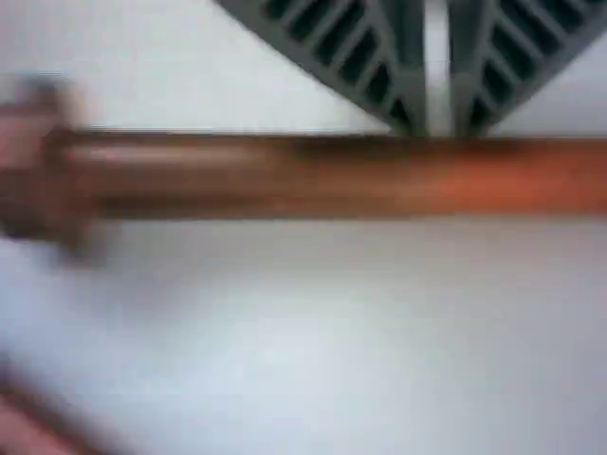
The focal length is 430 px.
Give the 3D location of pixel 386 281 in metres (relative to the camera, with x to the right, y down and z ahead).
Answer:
(0.027, 0.018, 0.140)

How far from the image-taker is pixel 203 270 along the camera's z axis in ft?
0.460

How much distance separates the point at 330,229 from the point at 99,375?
0.107 metres

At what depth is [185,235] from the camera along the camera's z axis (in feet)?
0.441

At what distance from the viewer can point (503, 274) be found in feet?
0.450

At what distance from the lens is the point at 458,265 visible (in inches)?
5.37

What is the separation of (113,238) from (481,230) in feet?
0.375

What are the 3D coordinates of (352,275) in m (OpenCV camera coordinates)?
(0.016, 0.016, 0.139)

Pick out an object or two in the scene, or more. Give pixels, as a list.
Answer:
- bolt (313, 174)

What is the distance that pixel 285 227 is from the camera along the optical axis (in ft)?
0.434

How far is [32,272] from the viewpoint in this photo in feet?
0.467

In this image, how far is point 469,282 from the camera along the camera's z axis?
139 millimetres

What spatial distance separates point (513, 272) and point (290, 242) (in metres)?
0.071

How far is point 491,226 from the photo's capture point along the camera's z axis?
0.130m

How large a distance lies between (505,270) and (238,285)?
86 mm
